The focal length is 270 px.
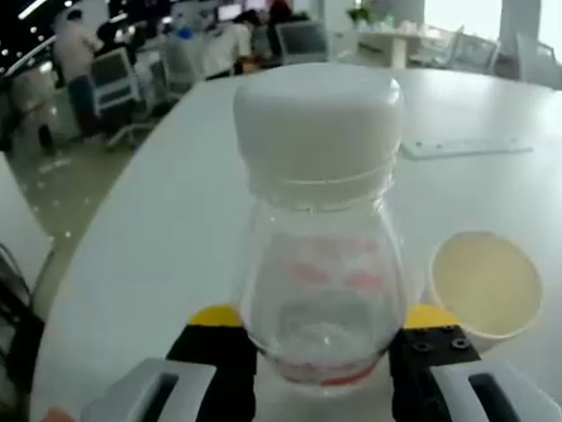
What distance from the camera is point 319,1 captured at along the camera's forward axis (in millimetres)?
4092

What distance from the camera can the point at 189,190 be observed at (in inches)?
13.22

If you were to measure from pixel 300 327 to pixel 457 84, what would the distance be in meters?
0.906

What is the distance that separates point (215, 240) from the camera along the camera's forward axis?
265 millimetres

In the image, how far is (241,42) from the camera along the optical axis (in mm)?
2003

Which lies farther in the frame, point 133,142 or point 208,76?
point 133,142

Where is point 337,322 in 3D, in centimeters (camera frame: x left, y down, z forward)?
(-1.5, 3.2, 7.1)

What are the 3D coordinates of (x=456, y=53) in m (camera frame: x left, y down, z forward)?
(-1.633, -1.495, 1.830)

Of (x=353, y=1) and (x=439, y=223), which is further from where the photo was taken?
(x=353, y=1)

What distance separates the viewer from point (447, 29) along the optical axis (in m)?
2.244

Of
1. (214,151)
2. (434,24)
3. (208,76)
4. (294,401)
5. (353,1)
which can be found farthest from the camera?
(353,1)

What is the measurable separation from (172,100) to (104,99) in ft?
2.436

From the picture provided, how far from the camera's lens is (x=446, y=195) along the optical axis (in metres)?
0.271

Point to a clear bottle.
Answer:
(315,273)

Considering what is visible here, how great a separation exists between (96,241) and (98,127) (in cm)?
278.4

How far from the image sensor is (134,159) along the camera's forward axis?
1.419ft

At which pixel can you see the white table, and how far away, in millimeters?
(157, 247), 263 millimeters

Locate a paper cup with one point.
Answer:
(484, 285)

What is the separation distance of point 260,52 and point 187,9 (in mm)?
1172

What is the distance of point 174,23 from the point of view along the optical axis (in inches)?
91.79
